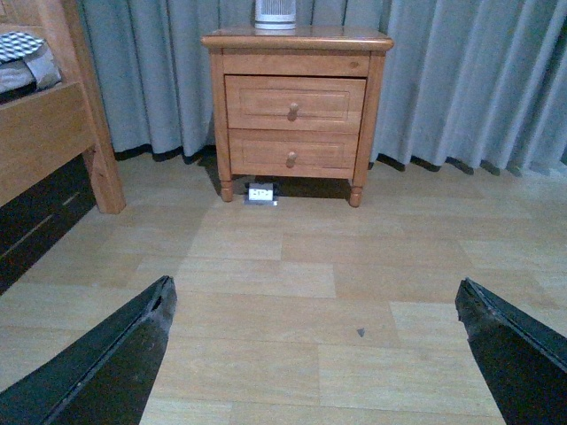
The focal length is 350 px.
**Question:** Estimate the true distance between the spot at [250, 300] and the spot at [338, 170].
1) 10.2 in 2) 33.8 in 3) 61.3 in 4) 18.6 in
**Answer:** 4

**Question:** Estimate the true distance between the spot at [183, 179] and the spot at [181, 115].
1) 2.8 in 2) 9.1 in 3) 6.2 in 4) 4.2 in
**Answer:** 2

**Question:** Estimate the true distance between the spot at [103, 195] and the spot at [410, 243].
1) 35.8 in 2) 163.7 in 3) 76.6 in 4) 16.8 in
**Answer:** 1

